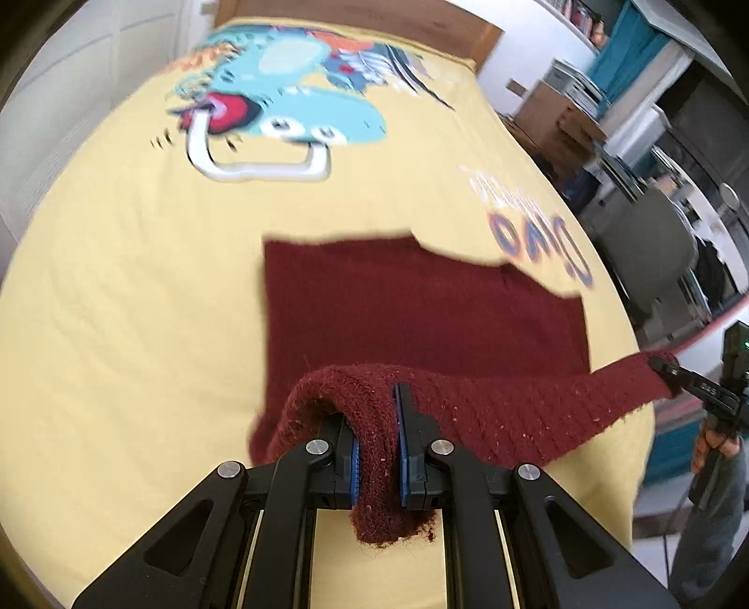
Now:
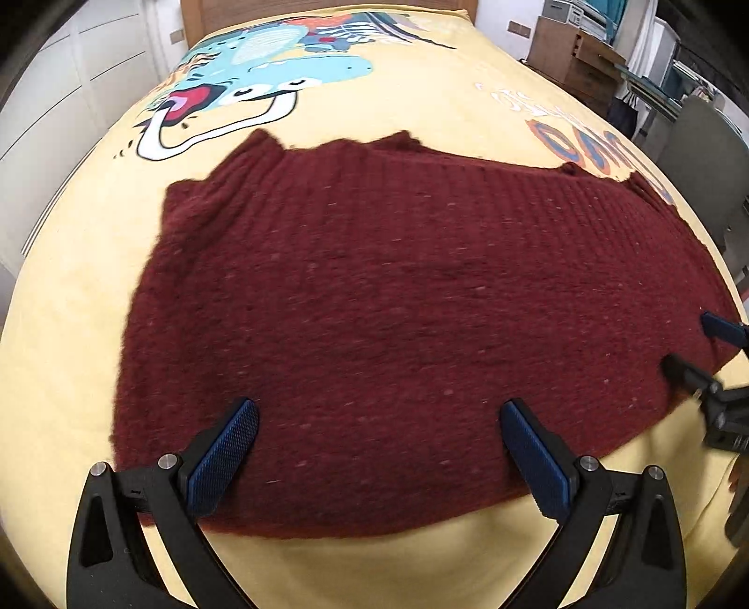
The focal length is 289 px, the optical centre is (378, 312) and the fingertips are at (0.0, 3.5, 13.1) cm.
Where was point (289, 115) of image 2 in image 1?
[325, 181]
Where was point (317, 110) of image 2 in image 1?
[346, 182]
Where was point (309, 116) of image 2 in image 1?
[340, 185]
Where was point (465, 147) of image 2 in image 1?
[439, 238]
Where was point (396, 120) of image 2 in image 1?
[400, 207]
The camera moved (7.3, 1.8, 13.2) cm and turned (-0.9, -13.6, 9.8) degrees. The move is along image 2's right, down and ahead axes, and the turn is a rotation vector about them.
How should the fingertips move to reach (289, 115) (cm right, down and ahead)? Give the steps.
In image 1: (325, 181)
Lens distortion: too large to triangulate
Estimated depth ≈ 22.9 cm
Right of the camera ≈ -8.8 cm
Down from the camera ≈ -19.6 cm
Offset = (right, down, depth) − fingertips = (-8.8, -19.6, 22.9) − (0.0, 3.5, 13.1) = (-8.8, -23.1, 9.8) cm
If I closed now, would that point be between the fingertips? no
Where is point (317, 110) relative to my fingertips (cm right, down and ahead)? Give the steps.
In image 1: (346, 182)
Lens distortion: too large to triangulate
Estimated depth ≈ 23.4 cm
Right of the camera ≈ -6.1 cm
Down from the camera ≈ -20.3 cm
Offset = (right, down, depth) − fingertips = (-6.1, -20.3, 23.4) − (0.0, 3.5, 13.1) = (-6.1, -23.8, 10.3) cm
If I closed now, would that point be between the fingertips? no
